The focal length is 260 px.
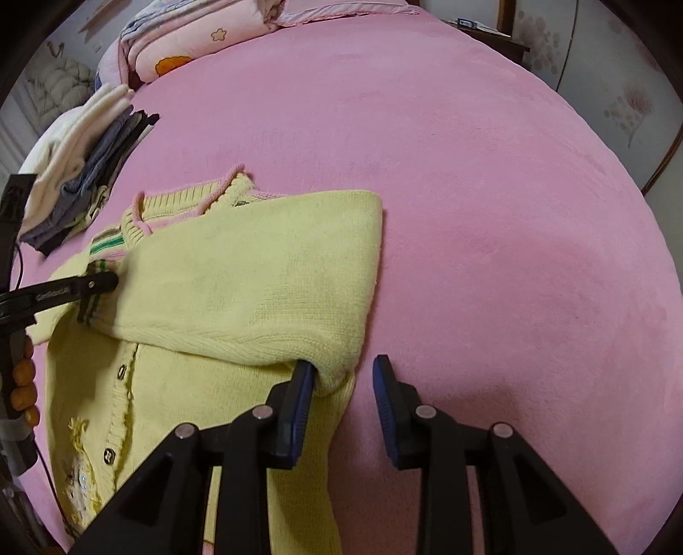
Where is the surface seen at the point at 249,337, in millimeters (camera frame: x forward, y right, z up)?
(123, -46, -21)

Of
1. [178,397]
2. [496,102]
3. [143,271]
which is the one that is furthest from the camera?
[496,102]

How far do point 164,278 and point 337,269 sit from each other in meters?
0.13

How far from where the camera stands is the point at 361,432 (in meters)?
0.12

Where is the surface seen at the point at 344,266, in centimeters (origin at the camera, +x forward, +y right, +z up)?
(13.5, 0.1, 1.4)

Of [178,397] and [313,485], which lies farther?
[178,397]

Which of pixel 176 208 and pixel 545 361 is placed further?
pixel 176 208

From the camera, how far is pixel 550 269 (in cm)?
13.6

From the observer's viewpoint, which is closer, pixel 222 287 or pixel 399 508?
pixel 399 508

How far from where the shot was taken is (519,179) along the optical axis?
0.564ft

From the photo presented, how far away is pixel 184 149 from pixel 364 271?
29.9cm

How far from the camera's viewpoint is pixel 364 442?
0.371ft

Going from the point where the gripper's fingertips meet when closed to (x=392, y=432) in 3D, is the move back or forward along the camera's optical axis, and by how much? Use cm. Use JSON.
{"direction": "back", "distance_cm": 5.5}

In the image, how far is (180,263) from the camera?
0.16 meters

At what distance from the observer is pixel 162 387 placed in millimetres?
132

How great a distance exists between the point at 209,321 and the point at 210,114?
1.140 ft

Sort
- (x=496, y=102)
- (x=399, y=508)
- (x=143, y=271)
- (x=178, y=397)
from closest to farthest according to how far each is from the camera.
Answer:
(x=399, y=508)
(x=178, y=397)
(x=143, y=271)
(x=496, y=102)

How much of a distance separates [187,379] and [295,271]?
9.4cm

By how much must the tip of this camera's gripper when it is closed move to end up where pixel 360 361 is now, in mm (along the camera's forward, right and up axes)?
(1, 8, 2)

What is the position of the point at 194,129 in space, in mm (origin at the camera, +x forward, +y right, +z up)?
(273, -211, 235)

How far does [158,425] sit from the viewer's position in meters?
0.12

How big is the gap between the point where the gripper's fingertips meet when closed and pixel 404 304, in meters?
0.05

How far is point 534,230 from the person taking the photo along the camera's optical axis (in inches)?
5.89

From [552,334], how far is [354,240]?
13.4cm

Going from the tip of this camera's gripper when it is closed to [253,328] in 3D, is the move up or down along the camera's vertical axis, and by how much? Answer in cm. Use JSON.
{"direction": "up", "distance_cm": 1.9}

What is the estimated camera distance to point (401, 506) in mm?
96

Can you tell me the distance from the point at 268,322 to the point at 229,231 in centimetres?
7.6
